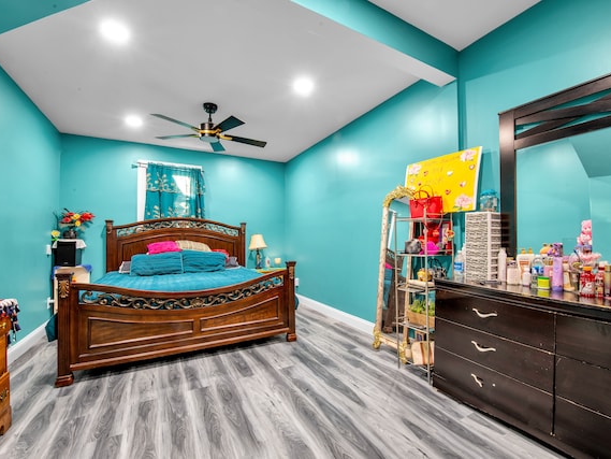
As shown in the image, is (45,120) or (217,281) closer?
(217,281)

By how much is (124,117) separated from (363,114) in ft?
10.0

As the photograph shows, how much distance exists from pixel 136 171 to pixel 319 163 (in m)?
2.93

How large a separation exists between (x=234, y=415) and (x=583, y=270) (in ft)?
7.40

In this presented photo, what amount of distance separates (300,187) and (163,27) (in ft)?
10.8

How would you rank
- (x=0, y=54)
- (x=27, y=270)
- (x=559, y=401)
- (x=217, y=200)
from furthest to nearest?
(x=217, y=200), (x=27, y=270), (x=0, y=54), (x=559, y=401)

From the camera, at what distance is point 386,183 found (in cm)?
326

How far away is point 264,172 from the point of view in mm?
5705

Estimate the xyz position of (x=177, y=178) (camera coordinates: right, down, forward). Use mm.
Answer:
(-2128, -847, 4901)

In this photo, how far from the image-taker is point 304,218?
16.7 feet

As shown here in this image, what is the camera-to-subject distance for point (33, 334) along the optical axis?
3.20 metres

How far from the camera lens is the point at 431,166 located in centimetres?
264

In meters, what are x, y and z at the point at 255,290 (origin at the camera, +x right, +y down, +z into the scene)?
(-0.53, 0.65, 3.07)

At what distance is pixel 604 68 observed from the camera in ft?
5.40

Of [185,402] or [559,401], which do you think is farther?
[185,402]

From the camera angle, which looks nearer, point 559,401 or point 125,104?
point 559,401

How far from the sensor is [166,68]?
8.75ft

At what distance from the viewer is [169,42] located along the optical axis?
7.60ft

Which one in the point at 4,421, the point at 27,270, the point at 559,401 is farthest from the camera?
the point at 27,270

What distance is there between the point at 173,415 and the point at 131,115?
3464 millimetres

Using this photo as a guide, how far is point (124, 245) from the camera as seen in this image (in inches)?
174

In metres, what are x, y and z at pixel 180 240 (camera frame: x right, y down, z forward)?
(-1.97, 0.17, 4.65)

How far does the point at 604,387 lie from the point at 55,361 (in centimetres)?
401
